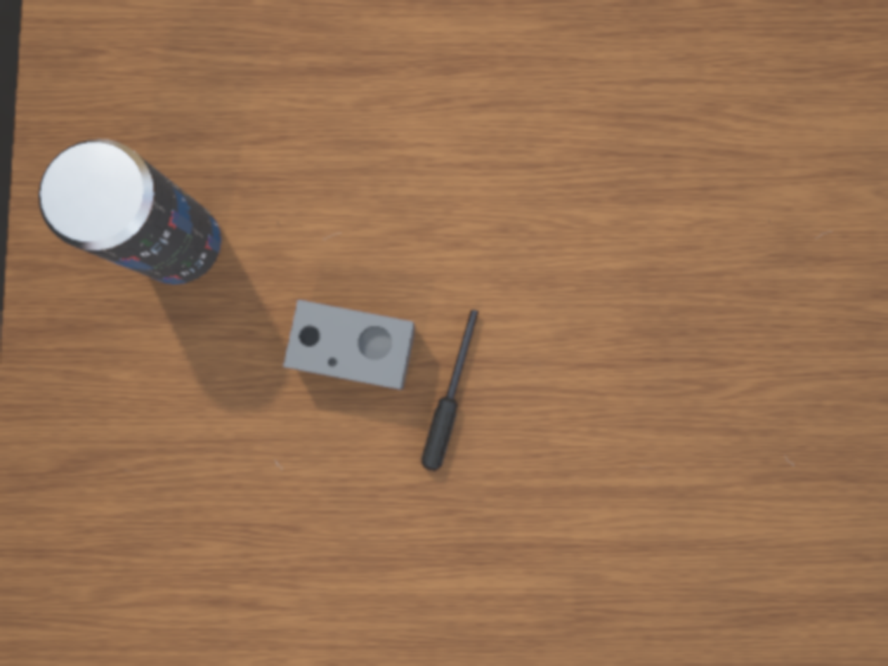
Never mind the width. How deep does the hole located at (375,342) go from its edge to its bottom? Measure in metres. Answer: 0.008 meters
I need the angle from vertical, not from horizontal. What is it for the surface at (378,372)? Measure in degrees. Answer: 90 deg
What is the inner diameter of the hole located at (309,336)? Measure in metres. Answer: 0.015 meters
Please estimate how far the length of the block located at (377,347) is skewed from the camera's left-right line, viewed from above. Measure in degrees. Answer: 11 deg
